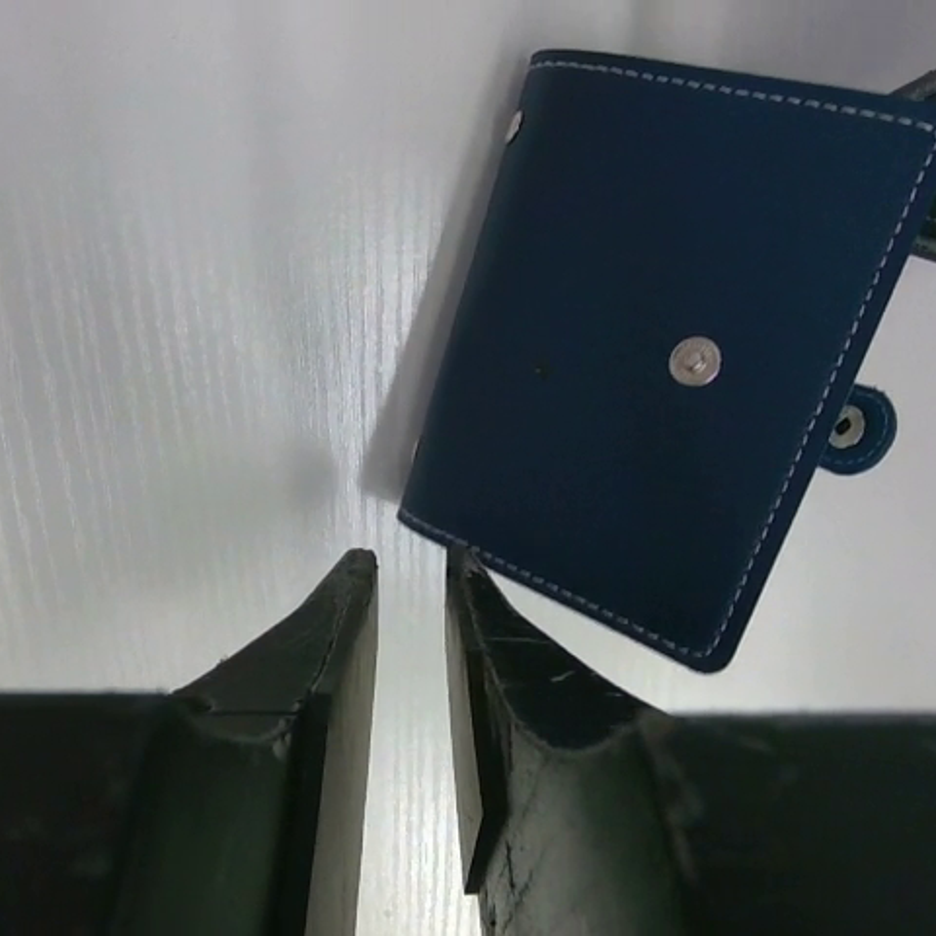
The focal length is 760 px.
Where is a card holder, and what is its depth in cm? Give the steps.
Position in the image: (699, 233)
Edge pixels: (538, 589), (754, 77)
Size in pixels = sqrt((754 - 538)**2 + (589 - 77)**2) = 556 px
Physical size ~ 10.5 cm
Depth = focal length * physical size / size in pixels = 760 * 10.5 / 556 = 14.4 cm
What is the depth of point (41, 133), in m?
0.139
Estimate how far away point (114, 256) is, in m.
0.148
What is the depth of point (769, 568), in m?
0.142
